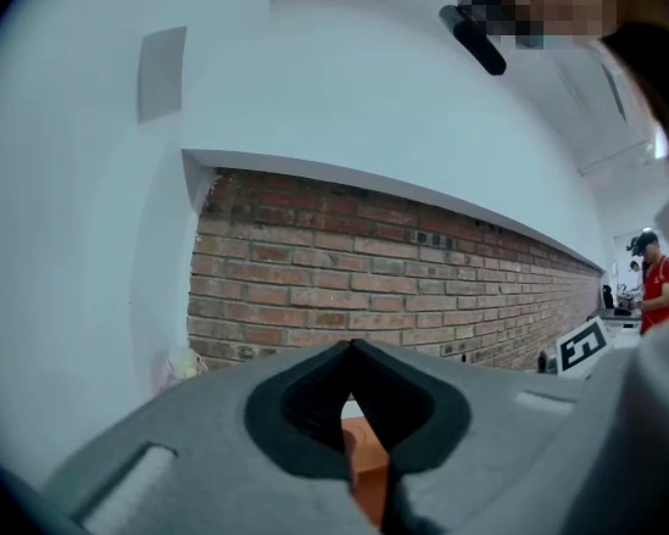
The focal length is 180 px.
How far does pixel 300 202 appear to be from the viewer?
540 millimetres

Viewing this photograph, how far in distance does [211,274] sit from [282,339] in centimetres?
27.4

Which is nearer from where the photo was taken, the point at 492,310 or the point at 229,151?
the point at 229,151

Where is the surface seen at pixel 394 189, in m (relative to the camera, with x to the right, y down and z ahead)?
(0.177, -0.234, 0.502)

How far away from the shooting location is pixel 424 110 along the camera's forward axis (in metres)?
0.477

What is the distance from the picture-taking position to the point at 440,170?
0.469 metres

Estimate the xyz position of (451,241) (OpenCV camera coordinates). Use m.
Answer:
(0.456, -0.095, 0.632)

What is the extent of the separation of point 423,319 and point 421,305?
5.4 cm

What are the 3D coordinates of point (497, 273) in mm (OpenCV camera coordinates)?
(759, 43, 676)

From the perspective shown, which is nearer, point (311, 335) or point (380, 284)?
point (311, 335)

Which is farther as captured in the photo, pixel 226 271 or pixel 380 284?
pixel 380 284

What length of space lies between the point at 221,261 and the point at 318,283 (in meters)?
0.290

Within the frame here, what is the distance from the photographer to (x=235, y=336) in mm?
489

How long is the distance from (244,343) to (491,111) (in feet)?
5.035

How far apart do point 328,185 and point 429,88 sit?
626mm

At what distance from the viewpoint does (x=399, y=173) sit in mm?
440

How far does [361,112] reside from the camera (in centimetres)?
42.8

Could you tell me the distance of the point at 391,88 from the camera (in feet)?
1.502

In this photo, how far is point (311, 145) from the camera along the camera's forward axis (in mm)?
399

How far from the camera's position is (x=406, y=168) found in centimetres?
44.4

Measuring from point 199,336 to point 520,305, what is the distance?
1.408 meters
